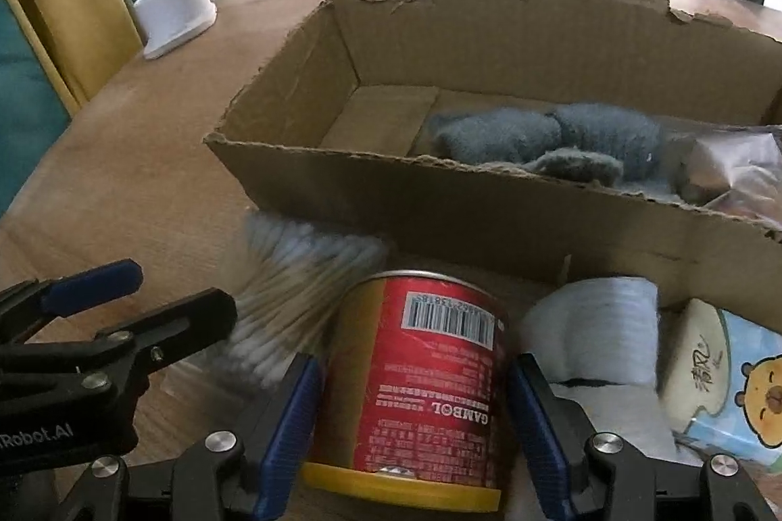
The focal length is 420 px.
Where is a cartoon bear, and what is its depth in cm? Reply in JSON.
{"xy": [749, 384], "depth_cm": 9.8}
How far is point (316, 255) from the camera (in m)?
0.157
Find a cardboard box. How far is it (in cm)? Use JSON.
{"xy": [553, 229], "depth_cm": 12.1}
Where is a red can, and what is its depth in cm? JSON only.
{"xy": [425, 384], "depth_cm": 9.6}
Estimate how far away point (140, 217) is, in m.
0.236
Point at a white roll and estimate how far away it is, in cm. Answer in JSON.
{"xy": [594, 337], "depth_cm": 11.5}
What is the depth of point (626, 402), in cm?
10.0
